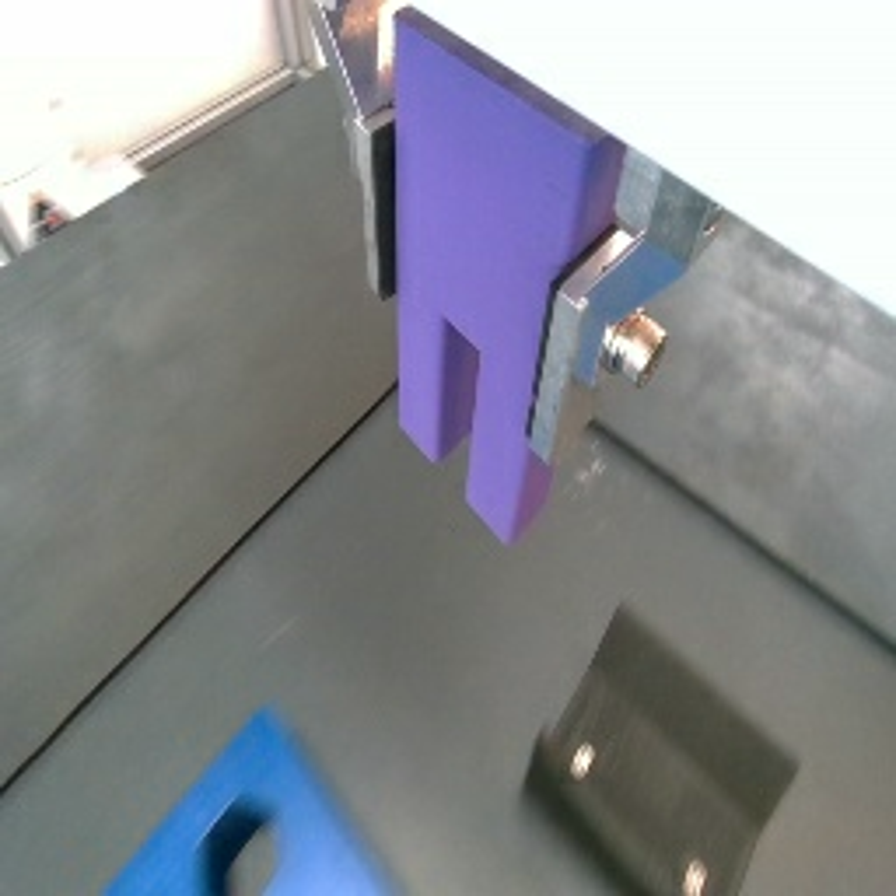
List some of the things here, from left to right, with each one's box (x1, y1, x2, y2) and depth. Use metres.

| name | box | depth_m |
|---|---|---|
| blue block with hole | [105, 710, 396, 896] | 0.308 |
| dark metal bracket | [528, 609, 798, 896] | 0.343 |

